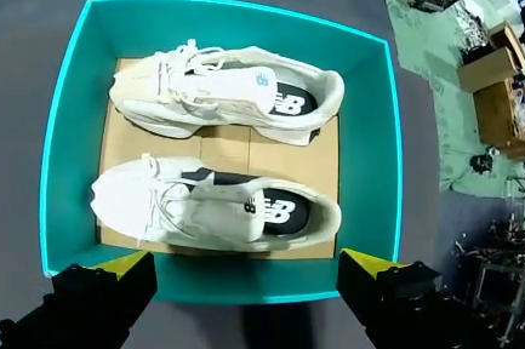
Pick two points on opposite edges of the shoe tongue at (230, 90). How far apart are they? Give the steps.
Physical size ~ 8.6 cm
Edge pixels: (198, 90), (277, 90)
Apparent size = 277 - 198 = 79 px
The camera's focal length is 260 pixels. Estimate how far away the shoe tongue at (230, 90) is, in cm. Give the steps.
Distance from the camera = focal length * physical size / apparent size = 260 * 8.6 / 79 = 28.3 cm
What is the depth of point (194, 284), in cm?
22.9
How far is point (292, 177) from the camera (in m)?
0.36
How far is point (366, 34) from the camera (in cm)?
26.5
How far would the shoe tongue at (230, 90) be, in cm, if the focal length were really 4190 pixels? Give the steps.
Distance from the camera = focal length * physical size / apparent size = 4190 * 8.6 / 79 = 456.1 cm
